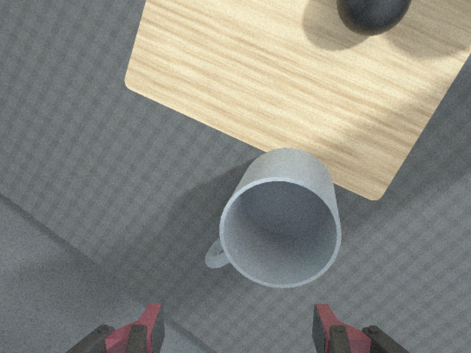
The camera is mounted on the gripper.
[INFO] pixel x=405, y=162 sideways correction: 6 in to the right
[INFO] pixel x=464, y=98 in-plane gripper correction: 7 in to the right, then 4 in up
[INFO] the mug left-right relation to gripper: right
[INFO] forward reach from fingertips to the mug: 8 in
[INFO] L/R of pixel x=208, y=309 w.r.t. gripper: left
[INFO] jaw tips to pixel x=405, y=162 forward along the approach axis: 7 in
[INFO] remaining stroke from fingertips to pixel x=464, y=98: 7 in
